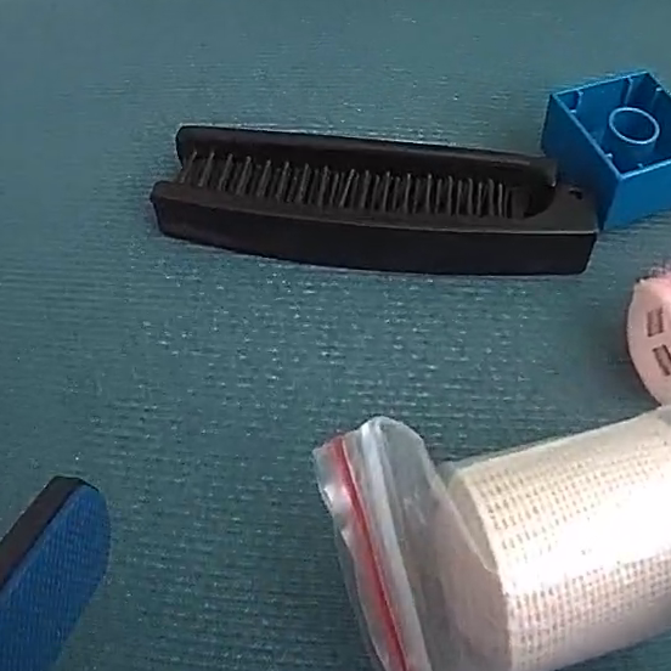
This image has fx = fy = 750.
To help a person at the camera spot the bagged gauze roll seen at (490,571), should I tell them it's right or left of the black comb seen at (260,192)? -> right
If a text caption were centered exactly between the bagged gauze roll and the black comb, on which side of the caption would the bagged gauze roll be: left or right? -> right
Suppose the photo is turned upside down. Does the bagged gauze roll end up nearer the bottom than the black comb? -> no
